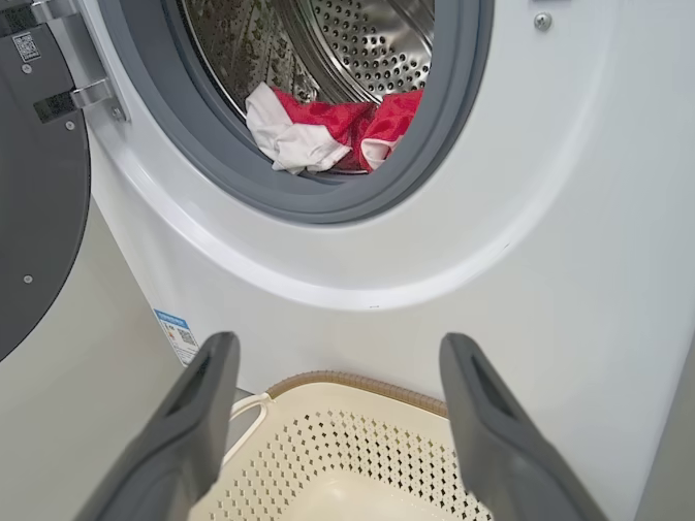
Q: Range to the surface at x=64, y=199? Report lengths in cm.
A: Approx. 48.8 cm
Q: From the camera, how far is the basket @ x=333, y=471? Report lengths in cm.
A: Approx. 57.4 cm
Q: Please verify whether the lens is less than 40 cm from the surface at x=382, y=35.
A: Nope
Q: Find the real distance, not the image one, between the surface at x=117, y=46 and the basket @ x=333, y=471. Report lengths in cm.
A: Approx. 49.4 cm
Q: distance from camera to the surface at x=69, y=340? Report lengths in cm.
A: Approx. 93.0 cm
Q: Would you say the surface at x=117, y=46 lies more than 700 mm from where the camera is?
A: Nope
